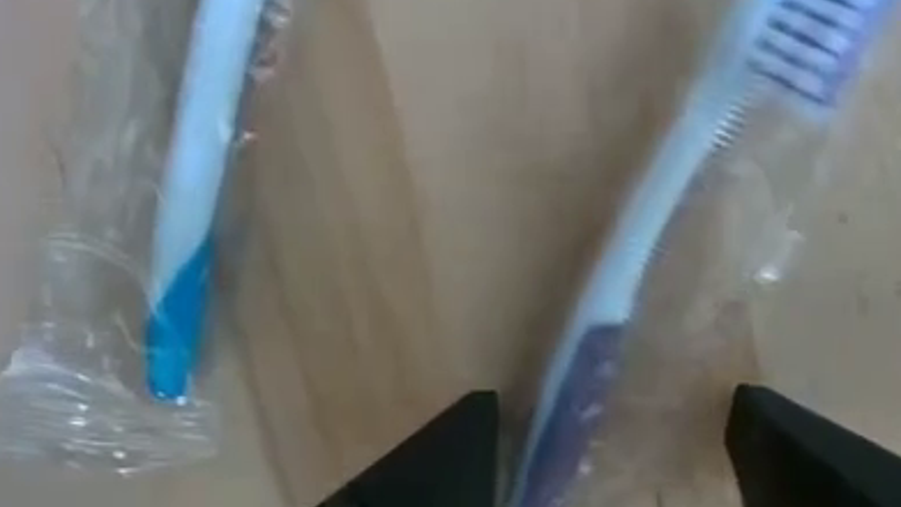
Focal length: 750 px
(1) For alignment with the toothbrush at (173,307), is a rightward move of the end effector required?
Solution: no
